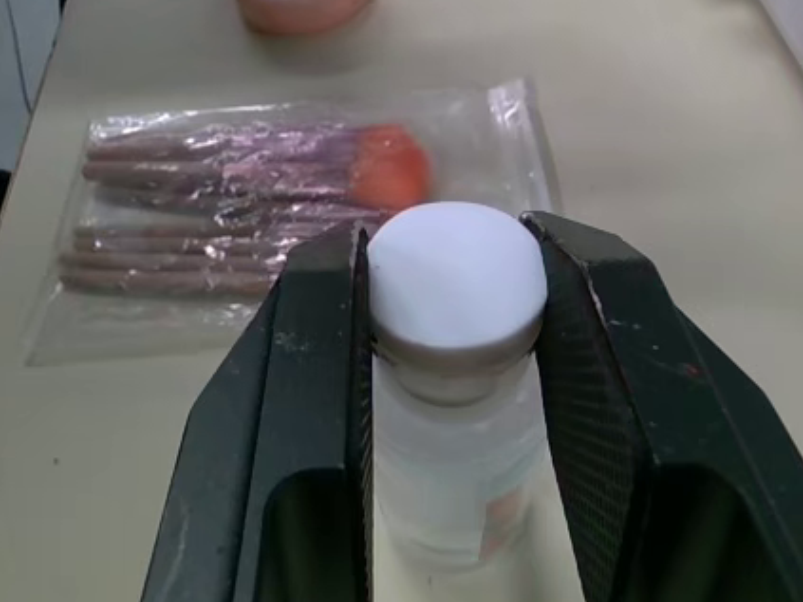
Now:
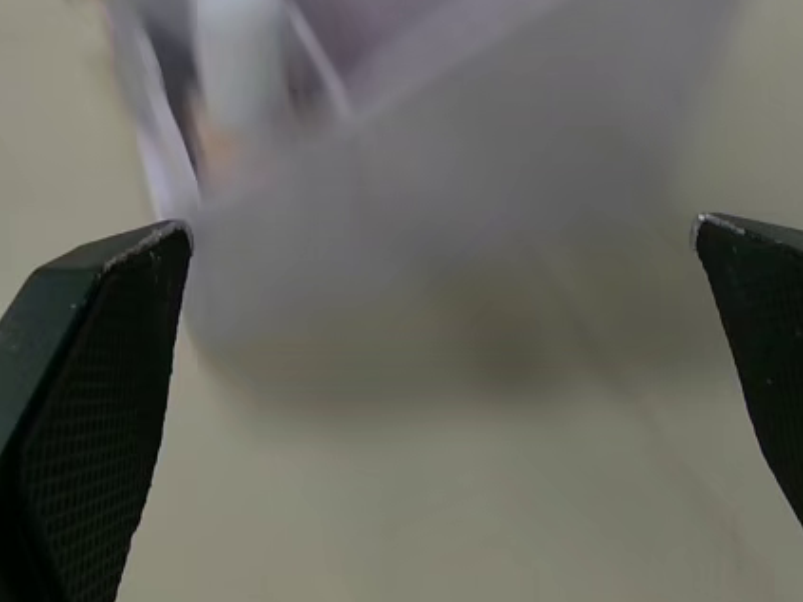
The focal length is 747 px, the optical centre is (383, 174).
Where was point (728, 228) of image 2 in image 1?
on the gripper
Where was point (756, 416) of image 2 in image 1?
on the gripper
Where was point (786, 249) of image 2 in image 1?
on the gripper
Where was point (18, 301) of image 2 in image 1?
on the gripper
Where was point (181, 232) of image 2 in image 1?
on the gripper
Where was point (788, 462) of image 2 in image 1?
on the gripper
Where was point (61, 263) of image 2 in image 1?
on the gripper
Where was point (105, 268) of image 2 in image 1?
on the gripper
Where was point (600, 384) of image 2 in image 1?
out of view
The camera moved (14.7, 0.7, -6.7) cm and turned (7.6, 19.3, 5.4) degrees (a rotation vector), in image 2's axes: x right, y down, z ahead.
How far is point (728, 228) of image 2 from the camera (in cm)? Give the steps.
In image 1: it moves with the camera, so can't triangulate
Depth by eye ≈ 9.4 cm
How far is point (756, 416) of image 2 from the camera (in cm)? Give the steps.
In image 1: it moves with the camera, so can't triangulate
Depth by eye ≈ 8.7 cm
